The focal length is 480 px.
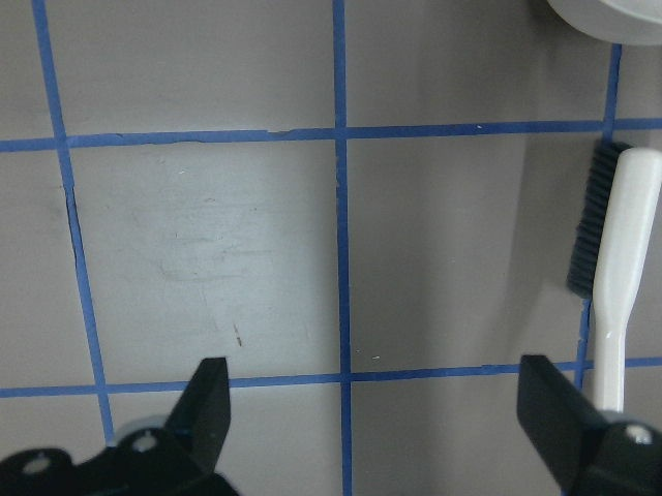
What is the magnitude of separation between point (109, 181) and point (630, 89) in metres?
0.47

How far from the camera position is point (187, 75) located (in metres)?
0.40

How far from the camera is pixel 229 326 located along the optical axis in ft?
1.52

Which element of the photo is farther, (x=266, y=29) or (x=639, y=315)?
(x=639, y=315)

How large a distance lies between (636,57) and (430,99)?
0.601ft

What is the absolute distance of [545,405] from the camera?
12.2 cm

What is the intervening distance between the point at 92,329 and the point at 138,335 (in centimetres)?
4.2

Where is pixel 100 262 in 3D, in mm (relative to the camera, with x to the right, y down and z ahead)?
(-217, 15, 441)

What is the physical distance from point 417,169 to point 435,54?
9.8cm

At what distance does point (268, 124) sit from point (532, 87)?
0.759 feet

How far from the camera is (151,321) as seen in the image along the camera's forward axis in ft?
1.50

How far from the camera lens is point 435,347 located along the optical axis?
1.573 ft

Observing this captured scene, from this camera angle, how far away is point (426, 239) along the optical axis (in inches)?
17.74

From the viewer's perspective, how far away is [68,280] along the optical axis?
17.44 inches

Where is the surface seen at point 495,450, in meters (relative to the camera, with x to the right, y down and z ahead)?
(0.166, 0.216, 0.513)

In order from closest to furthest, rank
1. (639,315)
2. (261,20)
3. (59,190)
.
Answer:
(261,20)
(59,190)
(639,315)

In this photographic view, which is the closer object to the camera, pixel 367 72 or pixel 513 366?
pixel 367 72

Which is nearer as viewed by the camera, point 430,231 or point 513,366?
point 430,231

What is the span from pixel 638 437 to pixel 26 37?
0.48m

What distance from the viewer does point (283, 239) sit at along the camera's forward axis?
1.456ft

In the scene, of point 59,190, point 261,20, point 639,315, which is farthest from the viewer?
point 639,315

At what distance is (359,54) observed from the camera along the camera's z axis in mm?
407

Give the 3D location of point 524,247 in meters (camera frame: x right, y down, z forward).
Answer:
(0.176, 0.001, 0.458)
